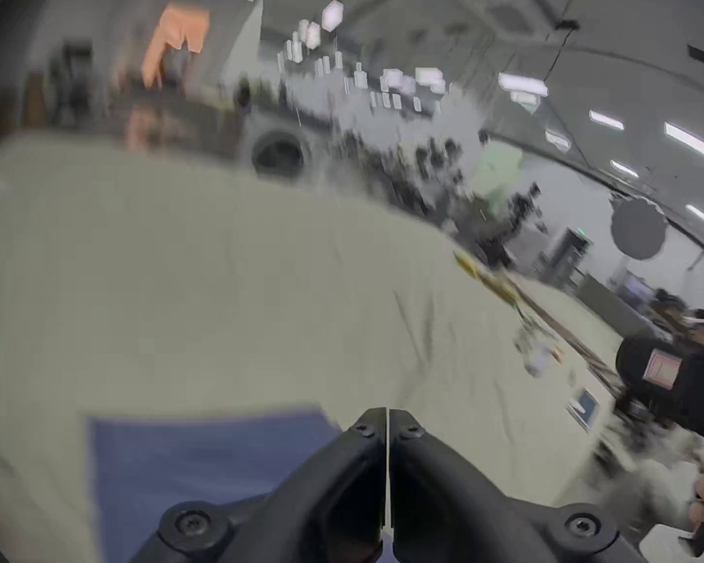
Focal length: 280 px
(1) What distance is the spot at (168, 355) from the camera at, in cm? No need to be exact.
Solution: 26 cm
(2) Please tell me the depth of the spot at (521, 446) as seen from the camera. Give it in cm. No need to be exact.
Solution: 31 cm
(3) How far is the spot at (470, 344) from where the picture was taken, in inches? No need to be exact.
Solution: 20 in
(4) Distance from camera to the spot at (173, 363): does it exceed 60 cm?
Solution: nope
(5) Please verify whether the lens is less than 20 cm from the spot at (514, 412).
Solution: nope
